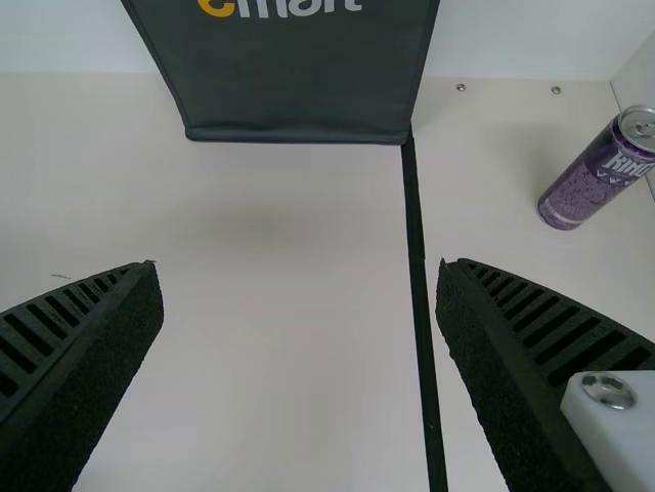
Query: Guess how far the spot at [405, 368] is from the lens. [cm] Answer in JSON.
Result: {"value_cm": 42.0}
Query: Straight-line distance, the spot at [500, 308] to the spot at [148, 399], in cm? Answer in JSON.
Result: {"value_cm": 40.7}
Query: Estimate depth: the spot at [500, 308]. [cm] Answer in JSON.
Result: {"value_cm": 9.1}
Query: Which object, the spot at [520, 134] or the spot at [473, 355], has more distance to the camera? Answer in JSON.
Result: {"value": "spot at [520, 134]"}
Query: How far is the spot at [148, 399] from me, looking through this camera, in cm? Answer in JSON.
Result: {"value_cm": 40.3}
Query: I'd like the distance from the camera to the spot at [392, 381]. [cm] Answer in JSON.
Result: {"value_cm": 41.3}
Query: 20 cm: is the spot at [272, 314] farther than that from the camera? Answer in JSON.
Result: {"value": true}
